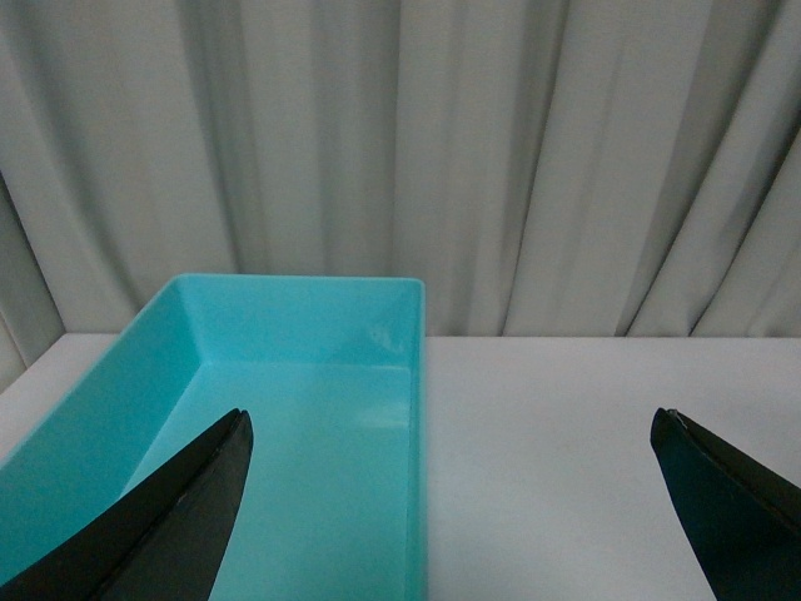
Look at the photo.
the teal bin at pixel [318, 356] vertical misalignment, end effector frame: 9.0 in down
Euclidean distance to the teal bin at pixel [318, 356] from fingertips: 16.5 in
